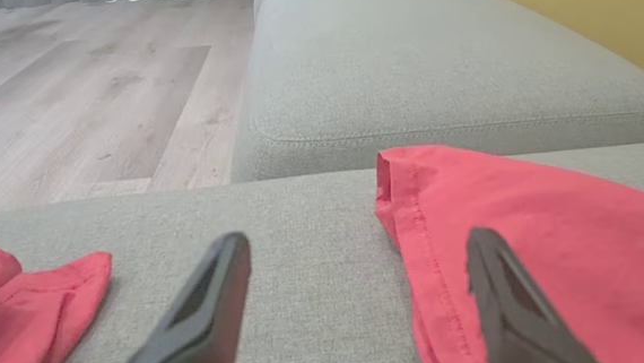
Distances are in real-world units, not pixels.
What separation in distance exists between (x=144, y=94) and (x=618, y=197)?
5.895 feet

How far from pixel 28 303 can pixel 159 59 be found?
2099 mm

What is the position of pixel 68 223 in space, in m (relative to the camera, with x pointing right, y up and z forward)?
(-0.189, -0.032, 0.423)

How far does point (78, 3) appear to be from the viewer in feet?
11.810

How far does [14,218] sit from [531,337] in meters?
0.462

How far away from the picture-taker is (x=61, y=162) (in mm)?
1431

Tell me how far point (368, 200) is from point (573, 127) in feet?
1.128

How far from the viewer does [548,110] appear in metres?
0.625

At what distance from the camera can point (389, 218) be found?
1.058ft

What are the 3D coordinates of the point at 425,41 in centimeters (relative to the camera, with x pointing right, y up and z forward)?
(15.0, 20.2, 79.6)

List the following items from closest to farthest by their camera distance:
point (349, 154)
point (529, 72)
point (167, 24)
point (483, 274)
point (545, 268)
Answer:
1. point (483, 274)
2. point (545, 268)
3. point (349, 154)
4. point (529, 72)
5. point (167, 24)

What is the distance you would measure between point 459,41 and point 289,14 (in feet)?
1.393

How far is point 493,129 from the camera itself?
61.6cm

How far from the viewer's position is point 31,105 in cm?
184.5

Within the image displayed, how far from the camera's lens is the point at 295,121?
2.110 ft

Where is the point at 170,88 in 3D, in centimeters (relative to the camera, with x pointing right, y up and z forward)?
(-50.9, 31.2, 190.4)

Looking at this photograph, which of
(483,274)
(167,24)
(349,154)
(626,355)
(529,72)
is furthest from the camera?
(167,24)

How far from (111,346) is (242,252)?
0.722ft

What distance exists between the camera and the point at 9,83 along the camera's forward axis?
210.1 cm

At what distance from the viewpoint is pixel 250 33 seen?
2.563 meters

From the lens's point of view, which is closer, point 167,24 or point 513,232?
point 513,232

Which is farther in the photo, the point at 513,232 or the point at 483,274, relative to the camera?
the point at 513,232

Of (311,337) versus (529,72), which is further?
(529,72)
